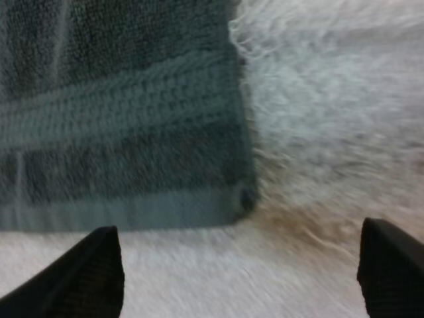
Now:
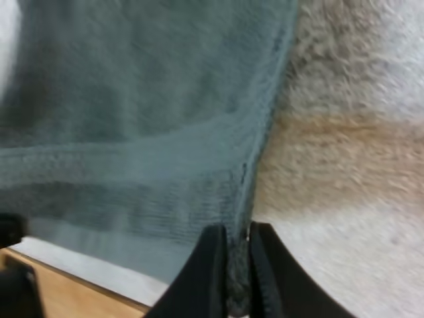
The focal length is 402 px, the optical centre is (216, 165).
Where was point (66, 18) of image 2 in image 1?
out of view
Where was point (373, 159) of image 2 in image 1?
[258, 253]
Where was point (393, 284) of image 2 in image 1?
out of view
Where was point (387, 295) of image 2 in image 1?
out of view
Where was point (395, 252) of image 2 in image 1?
out of view
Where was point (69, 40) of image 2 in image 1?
out of view
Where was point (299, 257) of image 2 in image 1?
out of view
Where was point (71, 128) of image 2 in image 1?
out of view
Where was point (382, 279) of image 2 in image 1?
out of view
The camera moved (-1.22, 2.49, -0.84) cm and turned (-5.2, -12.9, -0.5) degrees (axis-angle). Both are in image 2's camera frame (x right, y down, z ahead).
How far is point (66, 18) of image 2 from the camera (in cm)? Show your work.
Match in image 1: out of view, so can't triangulate
Depth by eye ≈ 28.0 cm
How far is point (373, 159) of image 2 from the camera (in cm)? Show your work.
Match in image 1: (258, 253)
Lens distortion: small
Corrected for the turn = (258, 253) rotated by (5.2, 12.9, 0.5) degrees = (351, 219)
Parallax in y = 219 − 159 = 60 px
Pixels from centre = 219 − 165 = 54 px
Depth = (focal length × move down − pixels from centre × move ahead) ÷ parallax = (402 × 2.49 − 54 × (-0.84)) ÷ 60 = (1000.98 − (-45.36)) ÷ 60 = 1046.34 ÷ 60 = 17.4 cm
